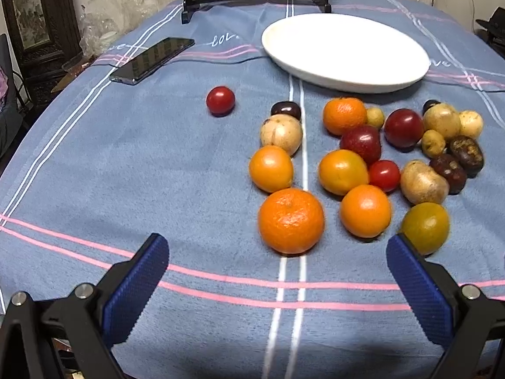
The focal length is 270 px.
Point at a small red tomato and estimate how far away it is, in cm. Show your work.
Position in the image: (222, 98)
Edge pixels: (214, 87), (227, 114)
Apparent size = √((227 − 214)² + (114 − 87)²) = 30 px
Actual size ≈ 3.3 cm
Depth = focal length × actual size ÷ apparent size = 270 × 3.3 ÷ 30 = 29.7 cm
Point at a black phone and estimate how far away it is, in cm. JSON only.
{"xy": [163, 51], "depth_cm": 41.3}
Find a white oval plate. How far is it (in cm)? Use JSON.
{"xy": [338, 51], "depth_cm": 39.7}
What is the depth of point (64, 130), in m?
0.280
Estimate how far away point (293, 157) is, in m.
0.249
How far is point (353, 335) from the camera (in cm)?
12.7
